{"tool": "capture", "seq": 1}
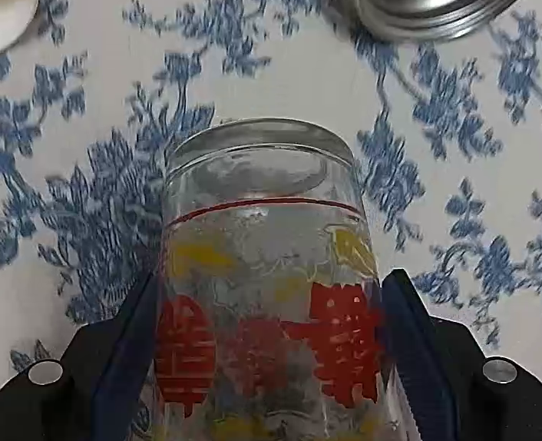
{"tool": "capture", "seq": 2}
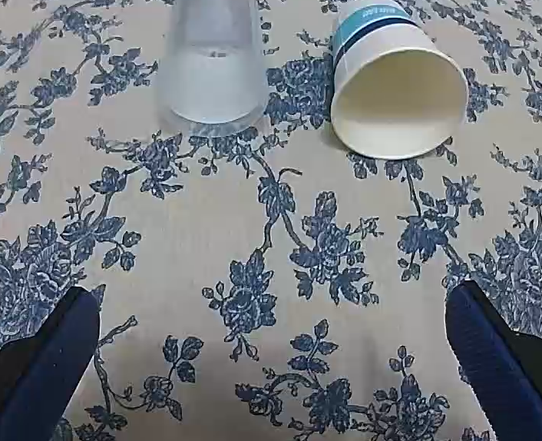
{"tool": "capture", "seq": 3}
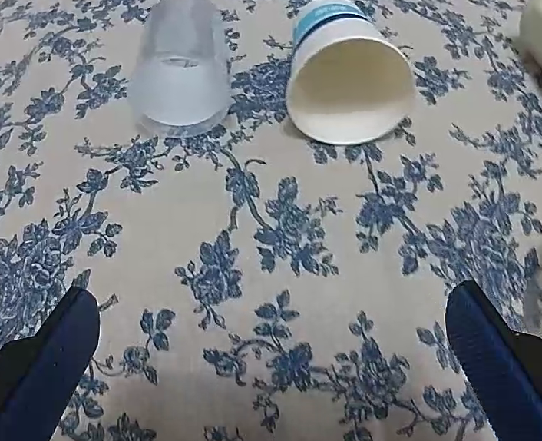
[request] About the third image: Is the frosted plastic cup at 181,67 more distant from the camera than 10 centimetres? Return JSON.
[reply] {"result": true}
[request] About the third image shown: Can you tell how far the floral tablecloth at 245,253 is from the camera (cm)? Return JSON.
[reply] {"result_cm": 23.1}
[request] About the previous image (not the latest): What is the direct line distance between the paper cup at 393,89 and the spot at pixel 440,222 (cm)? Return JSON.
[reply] {"result_cm": 7.2}
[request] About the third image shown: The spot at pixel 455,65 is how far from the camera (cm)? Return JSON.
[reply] {"result_cm": 32.3}
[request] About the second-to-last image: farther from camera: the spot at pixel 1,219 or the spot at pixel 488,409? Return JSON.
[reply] {"result": "spot at pixel 1,219"}
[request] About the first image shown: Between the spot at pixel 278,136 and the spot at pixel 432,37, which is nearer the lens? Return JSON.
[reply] {"result": "spot at pixel 278,136"}
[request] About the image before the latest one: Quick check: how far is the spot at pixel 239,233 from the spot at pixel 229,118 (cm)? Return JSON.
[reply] {"result_cm": 7.0}
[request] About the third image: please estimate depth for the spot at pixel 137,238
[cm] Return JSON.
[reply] {"result_cm": 23.5}
